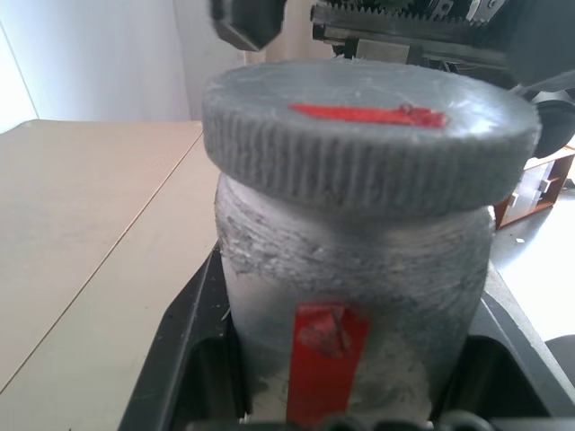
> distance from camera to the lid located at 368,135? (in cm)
About 4.9cm.
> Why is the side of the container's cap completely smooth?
It isn't smooth; it has ridges.
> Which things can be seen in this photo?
A capped container, black gripper parts, a pale tabletop with a seam, and a piece of wooden furniture in the background are in view.
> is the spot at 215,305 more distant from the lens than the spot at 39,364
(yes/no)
No.
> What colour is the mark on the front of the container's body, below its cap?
The mark on the front of the container's body is red.
